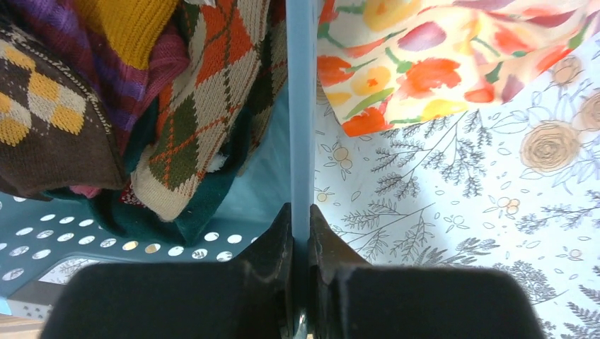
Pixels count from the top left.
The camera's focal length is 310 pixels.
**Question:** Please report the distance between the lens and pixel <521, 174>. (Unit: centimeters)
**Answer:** 23.9

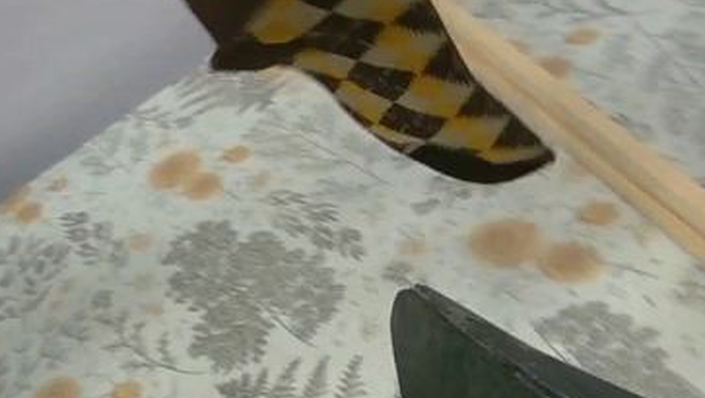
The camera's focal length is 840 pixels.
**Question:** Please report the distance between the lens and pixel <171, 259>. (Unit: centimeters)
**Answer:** 59.7

